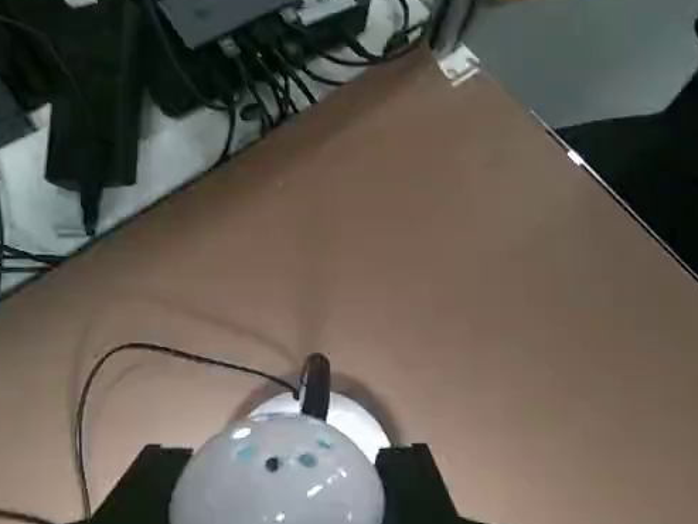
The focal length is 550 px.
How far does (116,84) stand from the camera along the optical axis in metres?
0.518

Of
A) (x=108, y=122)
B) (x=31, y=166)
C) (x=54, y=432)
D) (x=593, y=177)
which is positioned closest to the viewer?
(x=54, y=432)

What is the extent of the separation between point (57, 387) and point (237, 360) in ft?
0.525

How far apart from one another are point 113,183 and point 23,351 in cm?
17.8

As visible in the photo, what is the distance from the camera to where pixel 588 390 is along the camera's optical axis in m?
0.533

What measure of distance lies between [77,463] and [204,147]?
0.335 meters

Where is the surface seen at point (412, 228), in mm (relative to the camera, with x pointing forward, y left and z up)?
(574, -65, 34)

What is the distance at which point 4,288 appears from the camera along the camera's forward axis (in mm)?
498

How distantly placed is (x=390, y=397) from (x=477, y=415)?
84mm

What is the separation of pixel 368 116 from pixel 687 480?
481 millimetres

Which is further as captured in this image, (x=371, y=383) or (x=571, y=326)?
(x=571, y=326)

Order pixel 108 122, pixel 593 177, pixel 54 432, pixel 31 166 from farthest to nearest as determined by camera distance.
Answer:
pixel 593 177 → pixel 31 166 → pixel 108 122 → pixel 54 432

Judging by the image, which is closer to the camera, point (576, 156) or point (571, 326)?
point (571, 326)

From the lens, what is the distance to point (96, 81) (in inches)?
20.49

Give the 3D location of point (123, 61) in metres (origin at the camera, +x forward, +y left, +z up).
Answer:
(0.526, 0.217, 0.193)

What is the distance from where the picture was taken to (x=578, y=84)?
1734 millimetres

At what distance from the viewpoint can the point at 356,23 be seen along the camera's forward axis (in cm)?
64.2

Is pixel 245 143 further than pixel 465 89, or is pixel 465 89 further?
pixel 465 89

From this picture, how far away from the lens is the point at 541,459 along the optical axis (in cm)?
50.1

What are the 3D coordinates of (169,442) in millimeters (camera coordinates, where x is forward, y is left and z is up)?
(463, 157, -158)

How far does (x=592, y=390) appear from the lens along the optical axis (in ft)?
1.751

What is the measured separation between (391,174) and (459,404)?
0.248 meters

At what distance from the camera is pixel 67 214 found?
537 millimetres
